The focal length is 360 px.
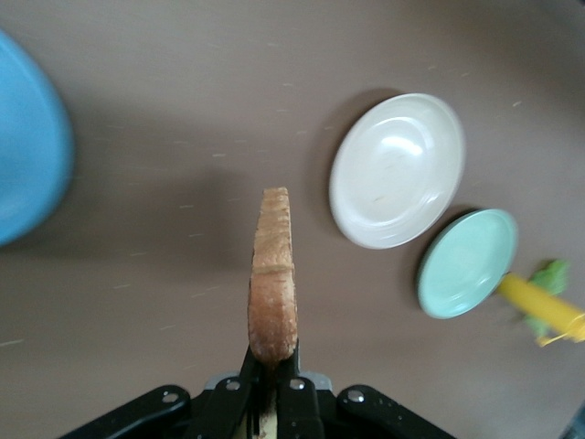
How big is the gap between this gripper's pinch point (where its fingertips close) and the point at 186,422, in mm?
63

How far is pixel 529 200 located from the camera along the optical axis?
625mm

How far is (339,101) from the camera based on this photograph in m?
0.401

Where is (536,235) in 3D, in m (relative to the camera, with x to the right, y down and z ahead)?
(0.465, 0.023, 0.679)

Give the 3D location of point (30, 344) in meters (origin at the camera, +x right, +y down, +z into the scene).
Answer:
(-0.276, 0.126, 0.366)

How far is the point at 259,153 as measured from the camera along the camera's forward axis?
1.267ft

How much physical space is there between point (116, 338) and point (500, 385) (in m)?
0.902

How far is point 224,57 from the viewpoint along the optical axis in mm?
335

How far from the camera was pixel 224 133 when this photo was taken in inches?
14.27

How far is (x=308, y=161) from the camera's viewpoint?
0.415 metres

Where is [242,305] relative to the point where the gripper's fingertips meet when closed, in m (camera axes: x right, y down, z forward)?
(-0.058, 0.043, 0.294)

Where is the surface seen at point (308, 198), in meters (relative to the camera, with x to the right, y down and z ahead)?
(0.016, -0.031, 0.435)

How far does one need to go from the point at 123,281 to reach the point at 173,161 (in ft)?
0.466

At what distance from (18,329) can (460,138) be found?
55.5 centimetres

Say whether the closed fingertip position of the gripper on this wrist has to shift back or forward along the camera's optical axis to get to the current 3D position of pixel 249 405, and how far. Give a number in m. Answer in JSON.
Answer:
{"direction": "back", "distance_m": 0.052}

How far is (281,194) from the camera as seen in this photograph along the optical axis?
0.217 metres

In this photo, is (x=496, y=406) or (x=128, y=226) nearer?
(x=128, y=226)

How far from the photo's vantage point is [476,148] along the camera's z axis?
1.703 ft

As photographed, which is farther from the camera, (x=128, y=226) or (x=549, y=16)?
(x=549, y=16)

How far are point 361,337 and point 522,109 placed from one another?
431 millimetres

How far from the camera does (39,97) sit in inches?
10.75

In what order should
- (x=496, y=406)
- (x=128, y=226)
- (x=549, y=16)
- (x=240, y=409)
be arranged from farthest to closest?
(x=496, y=406) → (x=549, y=16) → (x=128, y=226) → (x=240, y=409)

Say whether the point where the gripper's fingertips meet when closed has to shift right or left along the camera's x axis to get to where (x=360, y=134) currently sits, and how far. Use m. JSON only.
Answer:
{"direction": "right", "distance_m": 0.087}

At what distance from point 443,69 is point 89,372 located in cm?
56.1

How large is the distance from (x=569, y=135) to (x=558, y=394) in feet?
2.925

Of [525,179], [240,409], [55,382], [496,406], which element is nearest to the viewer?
[240,409]

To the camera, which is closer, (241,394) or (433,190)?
(241,394)
